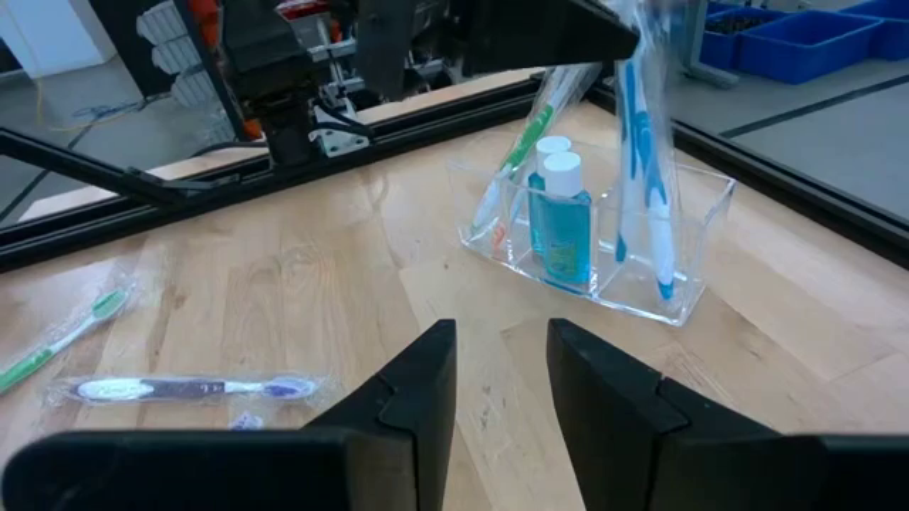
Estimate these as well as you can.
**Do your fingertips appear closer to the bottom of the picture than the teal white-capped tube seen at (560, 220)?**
Yes.

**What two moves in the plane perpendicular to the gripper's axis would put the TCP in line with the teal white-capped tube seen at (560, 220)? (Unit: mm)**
The in-plane displacement from the gripper axis to the teal white-capped tube seen at (560, 220) amounts to 55 millimeters right and 24 millimeters down.

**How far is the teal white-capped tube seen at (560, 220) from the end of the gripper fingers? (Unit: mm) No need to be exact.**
Right now, the teal white-capped tube seen at (560, 220) is 193 millimeters from the gripper tips.

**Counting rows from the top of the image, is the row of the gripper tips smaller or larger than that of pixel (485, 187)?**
The row number is larger for the gripper tips.

